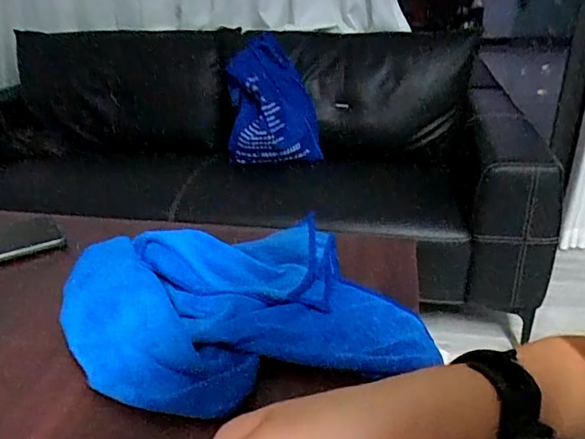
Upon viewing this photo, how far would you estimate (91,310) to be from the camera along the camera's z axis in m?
0.403

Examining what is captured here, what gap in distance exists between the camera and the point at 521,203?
4.216 ft

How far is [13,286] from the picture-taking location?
1.638 feet

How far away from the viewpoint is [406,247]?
1.321 metres

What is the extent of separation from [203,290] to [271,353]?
0.288ft

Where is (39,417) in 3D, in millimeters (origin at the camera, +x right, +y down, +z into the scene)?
(-169, 133, 349)

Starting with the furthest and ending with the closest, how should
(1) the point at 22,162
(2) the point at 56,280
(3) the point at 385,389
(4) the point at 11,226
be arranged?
(1) the point at 22,162 → (4) the point at 11,226 → (2) the point at 56,280 → (3) the point at 385,389

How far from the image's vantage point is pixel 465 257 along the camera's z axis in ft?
4.420

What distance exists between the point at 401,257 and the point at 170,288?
1006mm

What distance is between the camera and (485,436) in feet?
0.914

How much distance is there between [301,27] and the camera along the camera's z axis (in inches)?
68.89

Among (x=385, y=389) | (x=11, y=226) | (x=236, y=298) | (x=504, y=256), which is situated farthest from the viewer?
(x=504, y=256)

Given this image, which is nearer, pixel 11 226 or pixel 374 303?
pixel 374 303

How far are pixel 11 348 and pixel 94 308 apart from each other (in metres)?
0.084

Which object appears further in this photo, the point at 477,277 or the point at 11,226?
the point at 477,277

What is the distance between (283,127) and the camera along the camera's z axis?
1.613 meters

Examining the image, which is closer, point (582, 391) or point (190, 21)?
point (582, 391)

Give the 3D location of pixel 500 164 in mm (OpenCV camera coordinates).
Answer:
(521, -137, 1302)

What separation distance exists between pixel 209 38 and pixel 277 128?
0.521 metres

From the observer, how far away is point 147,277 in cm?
42.8

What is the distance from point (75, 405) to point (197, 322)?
0.325 ft

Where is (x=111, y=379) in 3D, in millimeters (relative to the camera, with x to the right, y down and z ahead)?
(-125, 110, 359)

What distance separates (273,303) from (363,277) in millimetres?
1014
